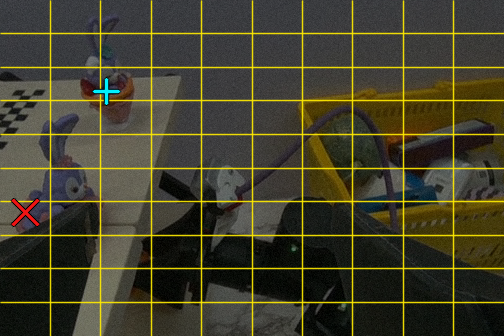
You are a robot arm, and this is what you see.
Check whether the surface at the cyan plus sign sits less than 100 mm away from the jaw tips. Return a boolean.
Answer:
false
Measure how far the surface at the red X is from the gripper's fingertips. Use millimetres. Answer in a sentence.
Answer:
Distance from the claw tips to the surface at the red X is estimated at 213 mm.
